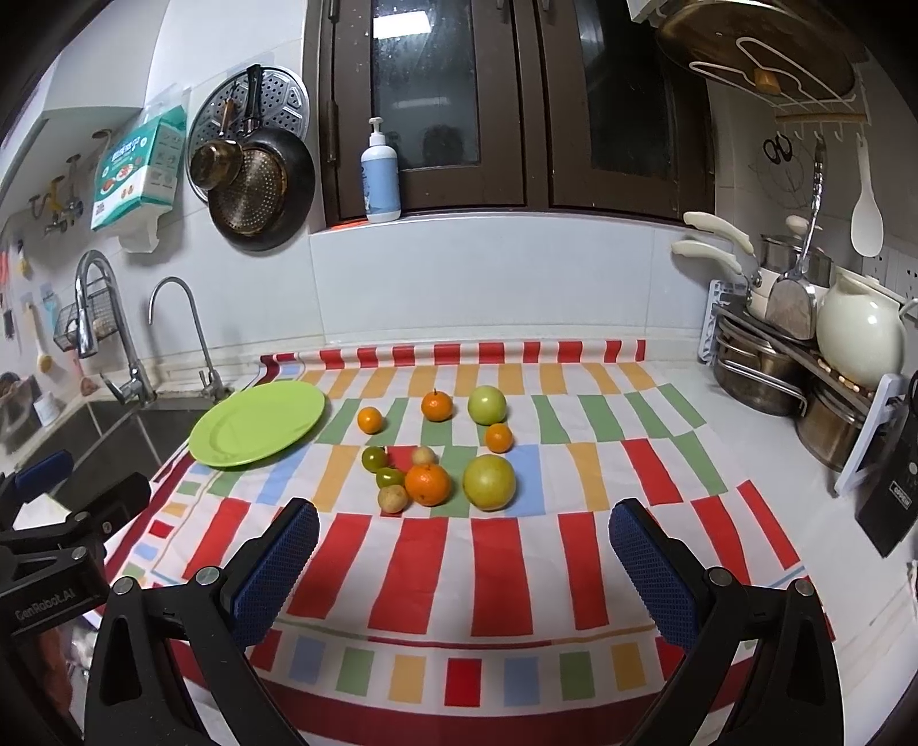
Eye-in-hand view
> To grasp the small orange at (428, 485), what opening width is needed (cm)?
4.4 cm
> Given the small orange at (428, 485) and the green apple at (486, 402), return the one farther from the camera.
the green apple
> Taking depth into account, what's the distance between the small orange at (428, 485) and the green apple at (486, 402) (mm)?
149 mm
